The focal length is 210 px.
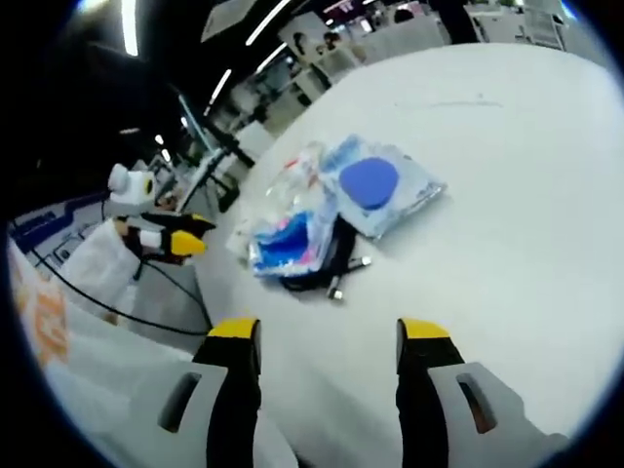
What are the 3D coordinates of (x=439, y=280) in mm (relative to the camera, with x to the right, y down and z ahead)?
(104, 46, 159)

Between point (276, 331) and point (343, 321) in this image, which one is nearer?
point (343, 321)

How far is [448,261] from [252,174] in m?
0.664

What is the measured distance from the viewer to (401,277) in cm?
18.4

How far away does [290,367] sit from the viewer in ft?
0.630

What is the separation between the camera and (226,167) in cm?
171.6

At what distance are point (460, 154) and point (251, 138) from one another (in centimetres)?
200.0

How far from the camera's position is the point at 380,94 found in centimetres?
46.6

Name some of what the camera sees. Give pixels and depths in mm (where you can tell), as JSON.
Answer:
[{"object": "blue packet", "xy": [286, 243], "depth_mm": 260}, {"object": "black cable", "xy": [336, 268]}, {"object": "oval pouch", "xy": [375, 185], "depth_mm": 259}]

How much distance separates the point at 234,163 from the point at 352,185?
172.7 cm

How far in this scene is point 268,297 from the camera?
277 millimetres

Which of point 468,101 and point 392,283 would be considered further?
point 468,101

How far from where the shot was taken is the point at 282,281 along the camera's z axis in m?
0.247

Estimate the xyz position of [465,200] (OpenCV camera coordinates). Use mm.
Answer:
(152, -30, 180)

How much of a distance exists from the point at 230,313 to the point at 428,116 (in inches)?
19.31

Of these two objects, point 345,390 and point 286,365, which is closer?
point 345,390

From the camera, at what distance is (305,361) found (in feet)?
0.613

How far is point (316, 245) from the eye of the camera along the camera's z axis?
0.213 metres
